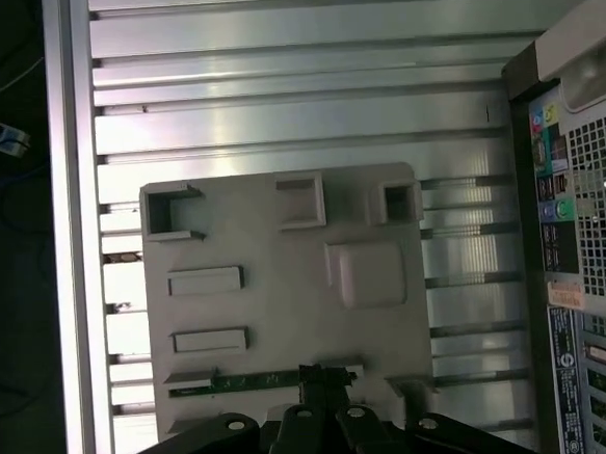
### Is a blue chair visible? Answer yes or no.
no

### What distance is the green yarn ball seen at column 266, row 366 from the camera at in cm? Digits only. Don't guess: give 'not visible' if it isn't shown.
not visible

